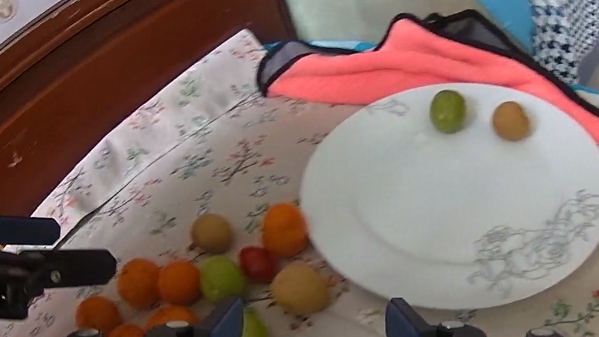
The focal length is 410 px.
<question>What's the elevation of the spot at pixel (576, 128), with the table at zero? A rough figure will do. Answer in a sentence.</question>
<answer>The spot at pixel (576, 128) is 2 cm above the table.</answer>
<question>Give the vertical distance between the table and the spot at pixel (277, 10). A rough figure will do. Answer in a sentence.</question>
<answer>Measured up from the table, the spot at pixel (277, 10) is at 4 cm.</answer>
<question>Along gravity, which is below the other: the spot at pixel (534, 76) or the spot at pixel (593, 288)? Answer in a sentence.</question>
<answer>The one that's lower is the spot at pixel (593, 288).</answer>
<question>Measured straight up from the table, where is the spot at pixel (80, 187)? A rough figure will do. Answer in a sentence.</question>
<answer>Relative to the table, the height of the spot at pixel (80, 187) is 2 cm.</answer>
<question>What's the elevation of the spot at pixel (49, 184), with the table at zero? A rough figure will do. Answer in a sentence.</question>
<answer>Measured up from the table, the spot at pixel (49, 184) is at 3 cm.</answer>
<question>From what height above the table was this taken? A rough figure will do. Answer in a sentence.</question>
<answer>The camera is 19 cm above the table.</answer>
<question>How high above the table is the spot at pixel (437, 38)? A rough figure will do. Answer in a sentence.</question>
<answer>The spot at pixel (437, 38) is 5 cm above the table.</answer>
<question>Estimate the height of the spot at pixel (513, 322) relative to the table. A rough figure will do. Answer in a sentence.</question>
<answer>Relative to the table, the height of the spot at pixel (513, 322) is 0 cm.</answer>
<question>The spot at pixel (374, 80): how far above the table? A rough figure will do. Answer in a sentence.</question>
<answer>The spot at pixel (374, 80) is 2 cm above the table.</answer>
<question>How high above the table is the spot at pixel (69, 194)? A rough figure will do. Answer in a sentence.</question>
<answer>The spot at pixel (69, 194) is 2 cm above the table.</answer>
